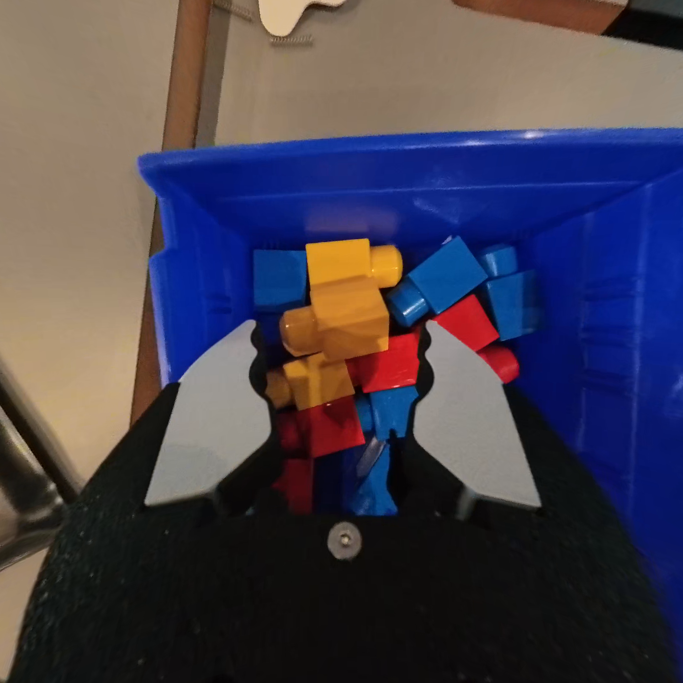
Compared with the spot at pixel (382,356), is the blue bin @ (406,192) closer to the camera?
yes
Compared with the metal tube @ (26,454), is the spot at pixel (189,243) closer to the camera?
yes
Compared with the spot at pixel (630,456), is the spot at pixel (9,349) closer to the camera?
no
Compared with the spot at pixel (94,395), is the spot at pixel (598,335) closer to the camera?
yes
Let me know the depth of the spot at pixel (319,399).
17.7 centimetres
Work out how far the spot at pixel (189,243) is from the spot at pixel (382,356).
11.6 centimetres
